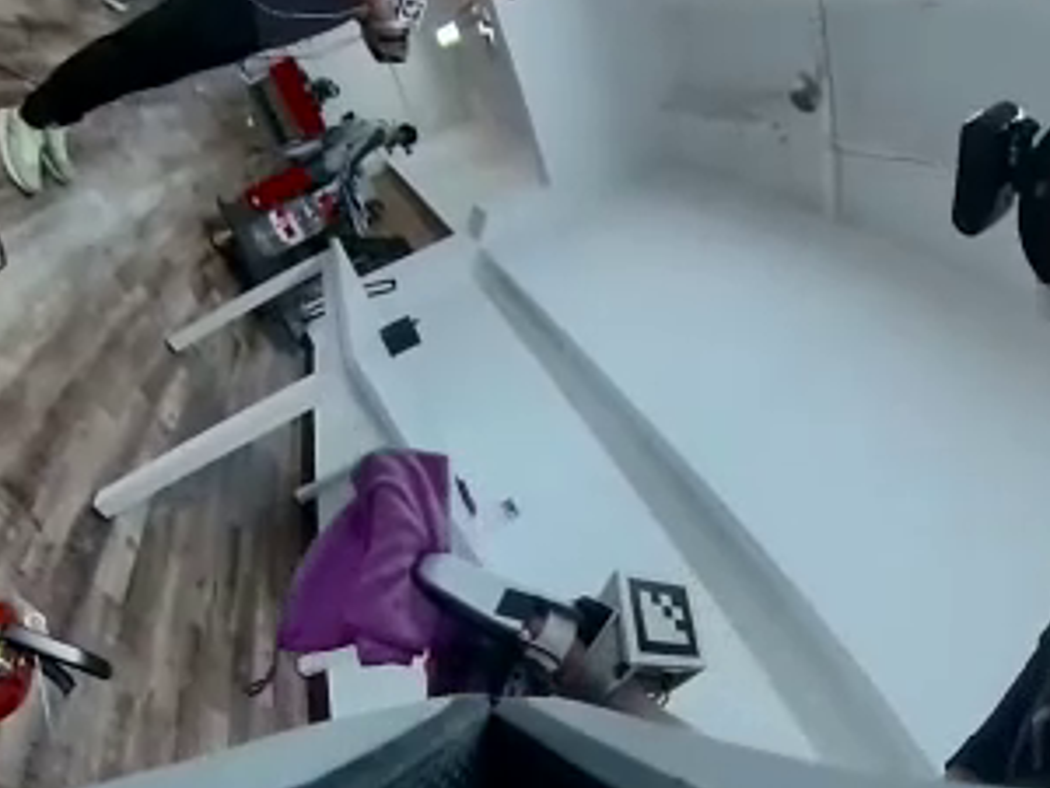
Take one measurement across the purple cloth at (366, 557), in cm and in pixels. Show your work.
True size ≈ 13.1 cm
Edge pixels: (358, 655), (376, 453)
Apparent size = √((376 - 358)² + (655 - 453)²) = 203 px
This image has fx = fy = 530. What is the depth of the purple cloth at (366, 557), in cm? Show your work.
Distance from the camera = focal length × true size / apparent size = 530 × 13.1 / 203 = 34.2 cm
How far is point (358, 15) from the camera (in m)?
1.221
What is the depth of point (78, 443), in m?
1.130
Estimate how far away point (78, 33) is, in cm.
177.6
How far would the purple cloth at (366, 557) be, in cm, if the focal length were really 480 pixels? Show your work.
Distance from the camera = focal length × true size / apparent size = 480 × 13.1 / 203 = 31.0 cm
